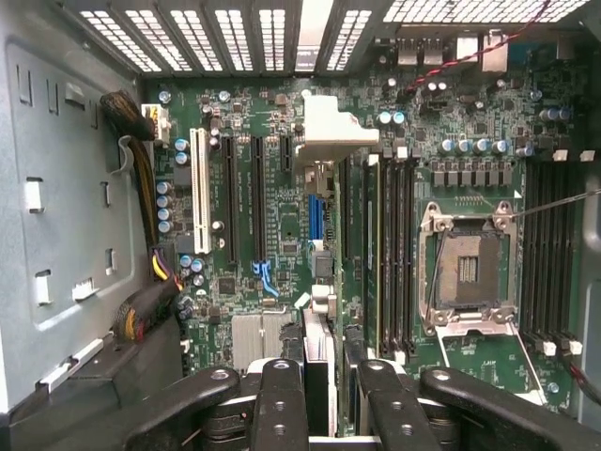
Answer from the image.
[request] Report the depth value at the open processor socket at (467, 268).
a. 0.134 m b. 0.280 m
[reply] b
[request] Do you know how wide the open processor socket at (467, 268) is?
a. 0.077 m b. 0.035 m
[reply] a
